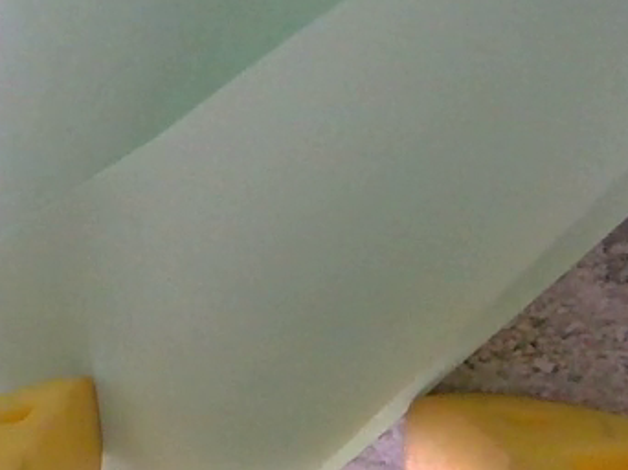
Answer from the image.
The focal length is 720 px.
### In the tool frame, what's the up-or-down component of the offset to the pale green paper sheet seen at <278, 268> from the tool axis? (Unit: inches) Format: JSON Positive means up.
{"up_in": 0.9}

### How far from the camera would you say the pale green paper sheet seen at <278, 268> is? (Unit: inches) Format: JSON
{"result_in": 3.2}

